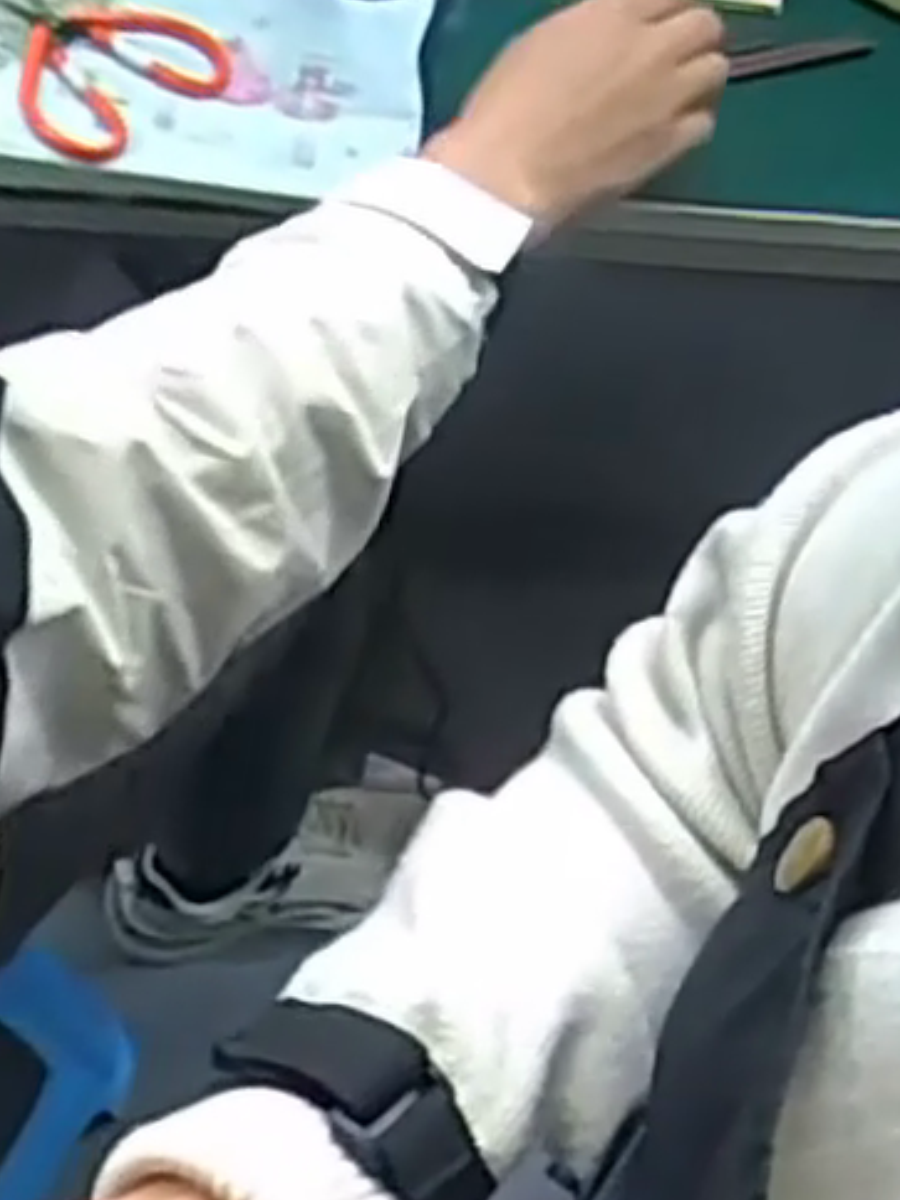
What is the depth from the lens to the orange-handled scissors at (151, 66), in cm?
78.5
